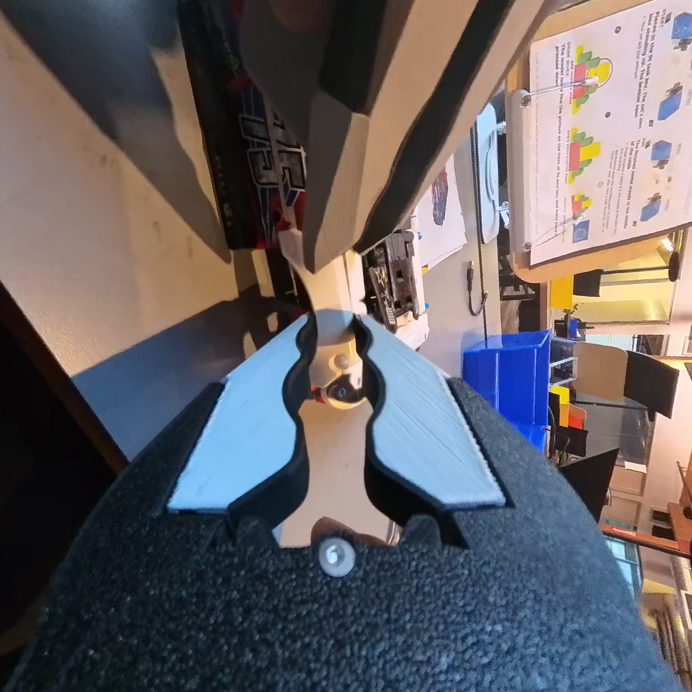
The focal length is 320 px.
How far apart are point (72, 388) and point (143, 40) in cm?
12.8

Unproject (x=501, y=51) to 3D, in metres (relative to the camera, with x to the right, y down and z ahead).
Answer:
(0.046, -0.087, 0.098)

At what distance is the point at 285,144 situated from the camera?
0.439ft

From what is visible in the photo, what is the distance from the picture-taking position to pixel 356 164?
8.4cm

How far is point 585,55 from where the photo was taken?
416mm

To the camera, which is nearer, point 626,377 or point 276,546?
point 276,546

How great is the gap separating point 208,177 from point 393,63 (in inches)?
4.08

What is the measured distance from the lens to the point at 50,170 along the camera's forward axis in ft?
0.32

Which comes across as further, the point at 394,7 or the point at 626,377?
the point at 626,377

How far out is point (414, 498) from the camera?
6.6 centimetres

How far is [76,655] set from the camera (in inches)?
1.58

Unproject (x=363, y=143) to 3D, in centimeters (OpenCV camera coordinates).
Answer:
(0.4, -4.9, 7.9)

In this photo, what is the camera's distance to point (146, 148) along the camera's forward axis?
0.12 m

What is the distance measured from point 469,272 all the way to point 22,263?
511mm

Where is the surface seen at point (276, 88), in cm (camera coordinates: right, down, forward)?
(-2.1, -7.4, 9.4)

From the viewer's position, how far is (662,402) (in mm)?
1596

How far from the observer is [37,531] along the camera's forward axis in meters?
0.15

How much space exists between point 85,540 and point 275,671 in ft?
0.13

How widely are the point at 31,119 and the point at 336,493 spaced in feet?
0.77

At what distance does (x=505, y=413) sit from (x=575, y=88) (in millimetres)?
574
